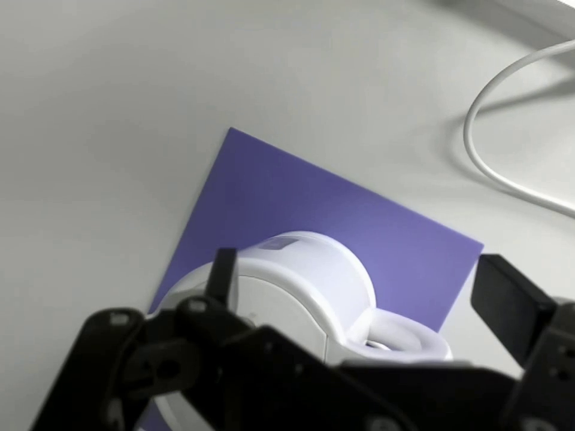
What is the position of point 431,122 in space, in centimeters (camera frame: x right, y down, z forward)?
(12.8, -8.3, 39.5)

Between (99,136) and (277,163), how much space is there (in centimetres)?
20.5

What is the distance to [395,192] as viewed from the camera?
40.3cm

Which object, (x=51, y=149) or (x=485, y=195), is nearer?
(x=485, y=195)

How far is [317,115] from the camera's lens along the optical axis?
0.419m

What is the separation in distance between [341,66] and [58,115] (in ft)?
1.048

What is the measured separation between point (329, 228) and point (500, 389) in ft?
1.074

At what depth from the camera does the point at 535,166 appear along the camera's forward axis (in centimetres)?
37.5

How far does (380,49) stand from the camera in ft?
1.325

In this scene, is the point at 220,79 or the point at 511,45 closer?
the point at 511,45

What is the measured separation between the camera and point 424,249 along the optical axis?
39.7 centimetres

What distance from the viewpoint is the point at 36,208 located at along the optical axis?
0.499 meters

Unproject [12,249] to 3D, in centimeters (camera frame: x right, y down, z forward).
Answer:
(-32.3, 4.0, 50.8)

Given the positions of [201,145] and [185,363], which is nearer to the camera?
[185,363]

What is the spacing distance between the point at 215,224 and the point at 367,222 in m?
0.151

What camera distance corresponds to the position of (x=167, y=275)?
460 mm

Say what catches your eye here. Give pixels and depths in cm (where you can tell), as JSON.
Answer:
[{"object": "flat purple sheet", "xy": [309, 186], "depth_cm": 42.1}, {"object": "thin white cord", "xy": [468, 128]}]

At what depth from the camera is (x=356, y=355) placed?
236mm
